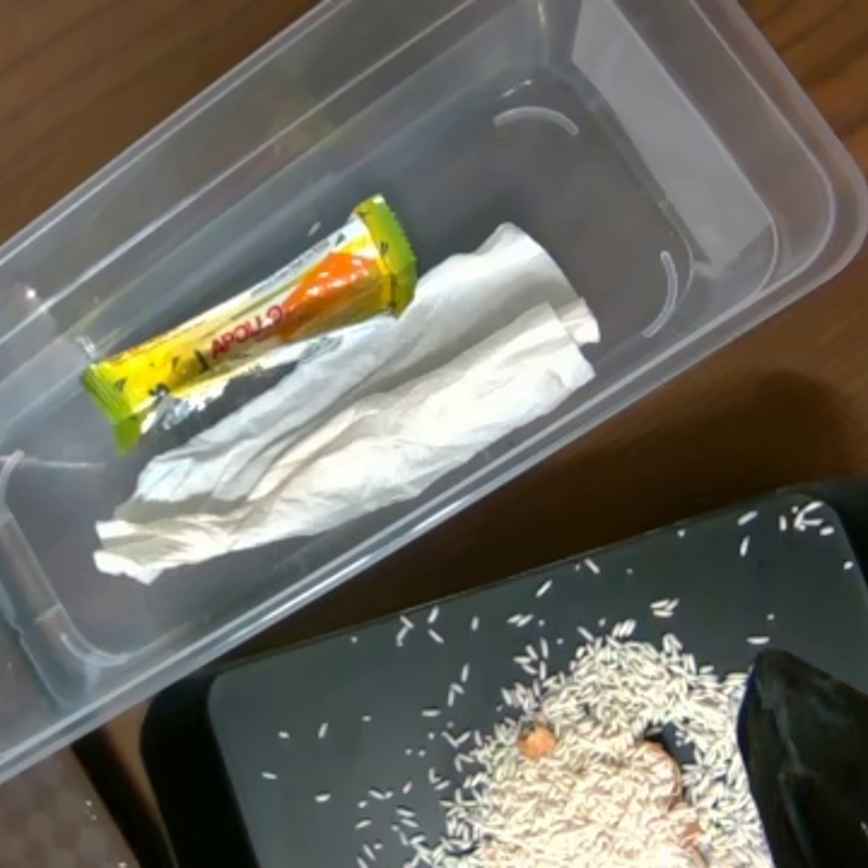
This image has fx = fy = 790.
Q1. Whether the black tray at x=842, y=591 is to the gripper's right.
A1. Yes.

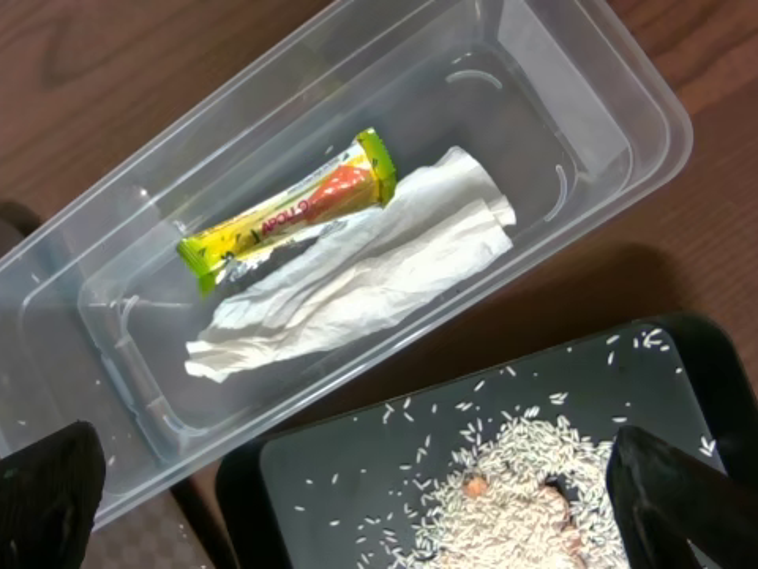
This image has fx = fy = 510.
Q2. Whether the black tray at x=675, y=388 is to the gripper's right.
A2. Yes.

